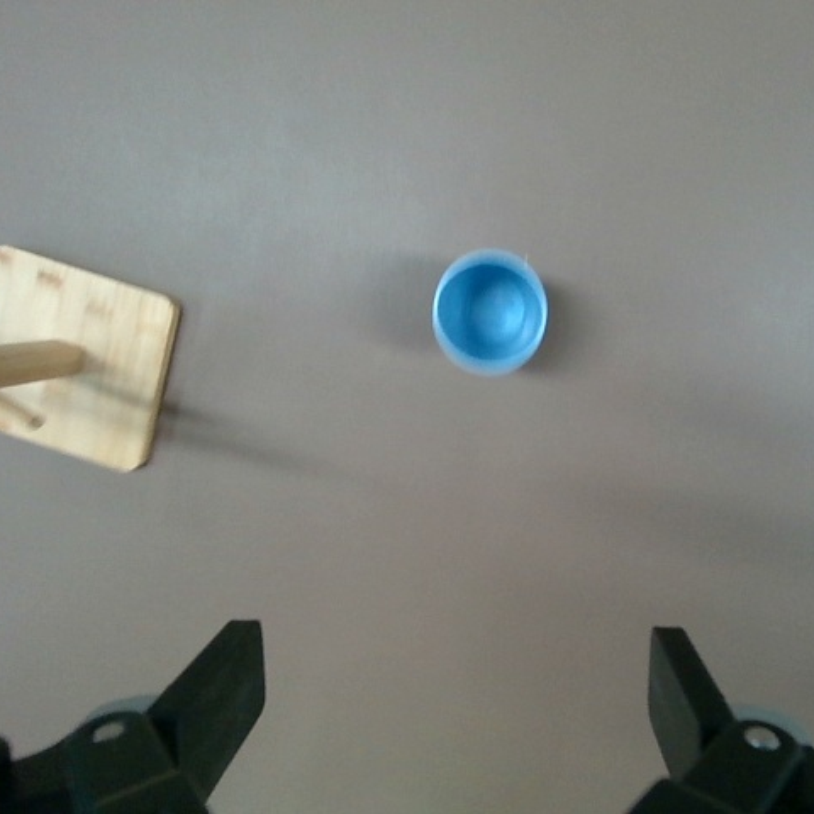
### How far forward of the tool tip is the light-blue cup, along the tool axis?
38.6 cm

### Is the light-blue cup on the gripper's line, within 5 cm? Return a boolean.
false

